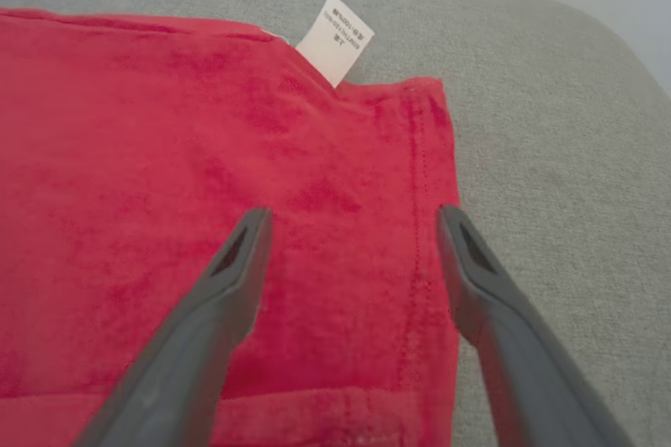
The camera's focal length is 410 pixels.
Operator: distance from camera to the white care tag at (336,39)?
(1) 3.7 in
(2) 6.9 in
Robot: 2
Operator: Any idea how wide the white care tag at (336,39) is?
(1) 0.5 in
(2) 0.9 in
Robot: 2
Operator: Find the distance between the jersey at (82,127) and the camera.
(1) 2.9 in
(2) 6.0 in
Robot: 2
